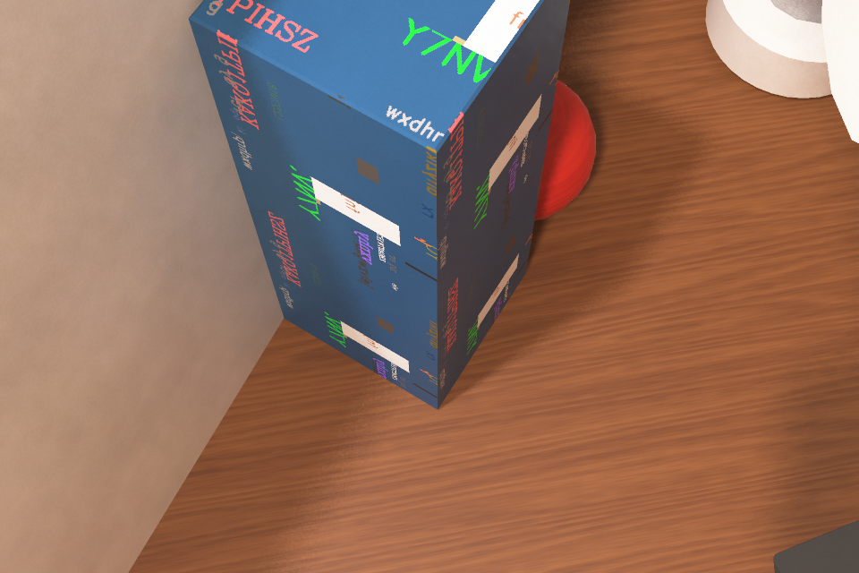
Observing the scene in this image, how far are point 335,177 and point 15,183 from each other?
0.095 metres

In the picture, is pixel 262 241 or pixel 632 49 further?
pixel 632 49

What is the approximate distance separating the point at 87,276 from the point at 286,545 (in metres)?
0.173

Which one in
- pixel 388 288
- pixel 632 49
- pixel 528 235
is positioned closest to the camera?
pixel 388 288

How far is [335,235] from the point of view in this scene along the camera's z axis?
372 mm

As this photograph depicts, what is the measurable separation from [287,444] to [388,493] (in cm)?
4.3

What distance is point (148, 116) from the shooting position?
1.000 ft

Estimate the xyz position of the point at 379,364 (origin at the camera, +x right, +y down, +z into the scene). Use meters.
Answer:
(-0.019, 0.029, 0.463)

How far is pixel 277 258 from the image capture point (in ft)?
1.390

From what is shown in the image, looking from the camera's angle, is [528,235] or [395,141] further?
[528,235]

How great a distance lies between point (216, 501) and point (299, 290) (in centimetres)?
8.7

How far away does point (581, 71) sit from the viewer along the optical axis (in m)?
0.530

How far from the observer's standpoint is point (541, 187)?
0.462 meters

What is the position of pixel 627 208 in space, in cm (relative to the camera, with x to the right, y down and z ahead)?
(8.1, -3.2, 50.4)

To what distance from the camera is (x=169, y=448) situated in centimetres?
43.0

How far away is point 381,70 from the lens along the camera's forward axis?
294 millimetres

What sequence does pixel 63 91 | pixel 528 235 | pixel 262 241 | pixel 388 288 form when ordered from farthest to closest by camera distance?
1. pixel 528 235
2. pixel 262 241
3. pixel 388 288
4. pixel 63 91

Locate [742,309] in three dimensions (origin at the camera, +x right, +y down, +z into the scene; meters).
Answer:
(0.123, 0.009, 0.486)

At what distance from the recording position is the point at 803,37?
19.45 inches

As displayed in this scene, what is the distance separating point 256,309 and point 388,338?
5.4 cm

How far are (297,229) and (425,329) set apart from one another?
2.07 inches

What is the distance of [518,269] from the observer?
47.2 centimetres
